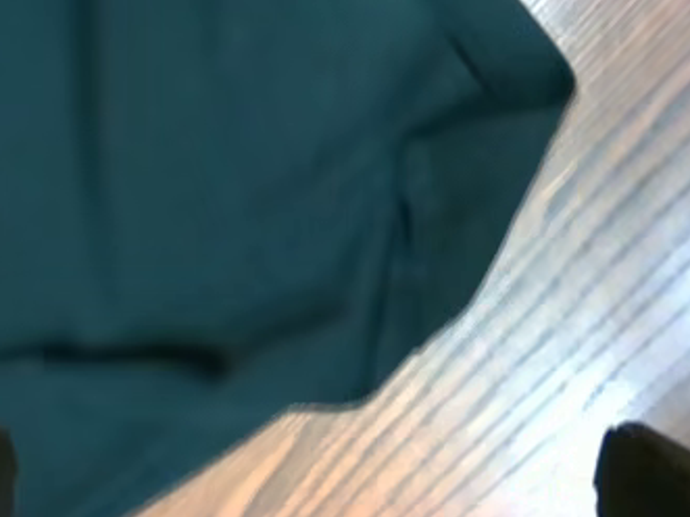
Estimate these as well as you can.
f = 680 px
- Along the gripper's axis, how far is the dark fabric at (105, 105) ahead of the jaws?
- approx. 21.4 cm
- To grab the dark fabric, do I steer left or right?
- left
